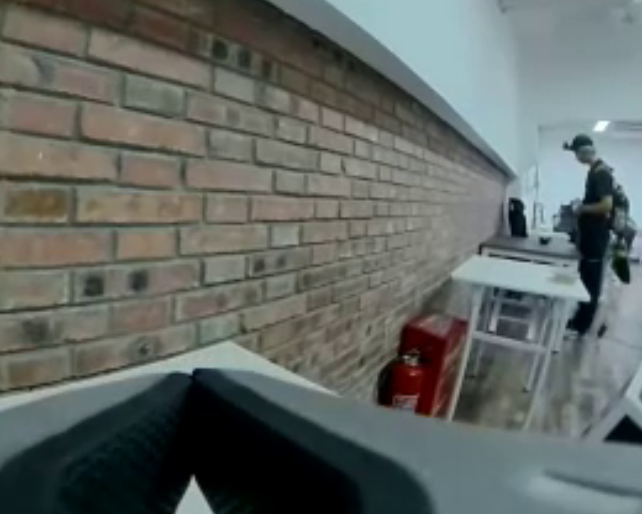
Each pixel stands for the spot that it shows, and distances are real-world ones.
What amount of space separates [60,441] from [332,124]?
3.137ft

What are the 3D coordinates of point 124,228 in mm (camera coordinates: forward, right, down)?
(492, -283, -36)

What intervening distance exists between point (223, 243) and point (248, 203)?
96 millimetres

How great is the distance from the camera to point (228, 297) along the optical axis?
2.347 feet

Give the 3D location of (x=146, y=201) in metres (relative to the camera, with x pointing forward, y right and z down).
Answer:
(0.516, -0.260, -0.081)

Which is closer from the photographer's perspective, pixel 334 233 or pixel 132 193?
pixel 132 193

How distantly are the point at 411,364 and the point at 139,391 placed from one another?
1605 mm

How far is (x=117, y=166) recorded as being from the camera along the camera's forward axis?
46.1 cm

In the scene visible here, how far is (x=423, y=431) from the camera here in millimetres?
87

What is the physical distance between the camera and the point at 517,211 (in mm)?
4330

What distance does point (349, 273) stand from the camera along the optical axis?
3.746ft

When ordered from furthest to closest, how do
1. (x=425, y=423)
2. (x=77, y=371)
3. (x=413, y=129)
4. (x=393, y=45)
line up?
1. (x=413, y=129)
2. (x=393, y=45)
3. (x=77, y=371)
4. (x=425, y=423)

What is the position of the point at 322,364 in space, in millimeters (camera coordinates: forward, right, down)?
(1115, 11, 312)

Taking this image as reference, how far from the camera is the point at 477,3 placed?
1.872 metres

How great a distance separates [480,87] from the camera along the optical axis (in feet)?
6.204

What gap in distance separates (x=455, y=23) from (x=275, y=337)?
142.2 centimetres

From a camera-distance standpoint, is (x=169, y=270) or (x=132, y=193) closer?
(x=132, y=193)

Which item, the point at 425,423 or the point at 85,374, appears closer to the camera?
the point at 425,423

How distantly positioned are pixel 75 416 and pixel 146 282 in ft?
1.701

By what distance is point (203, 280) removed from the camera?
2.134ft

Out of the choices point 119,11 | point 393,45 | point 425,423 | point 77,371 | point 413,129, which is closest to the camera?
point 425,423

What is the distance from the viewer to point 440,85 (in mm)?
1239

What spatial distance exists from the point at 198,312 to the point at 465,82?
1.528m
